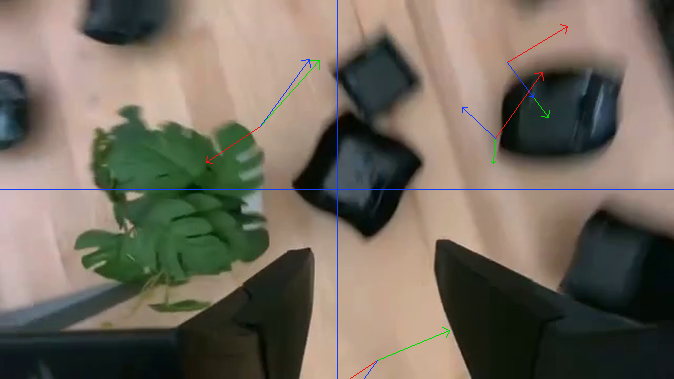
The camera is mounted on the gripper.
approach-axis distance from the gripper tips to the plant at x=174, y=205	91 mm
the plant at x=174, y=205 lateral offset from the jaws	left 109 mm
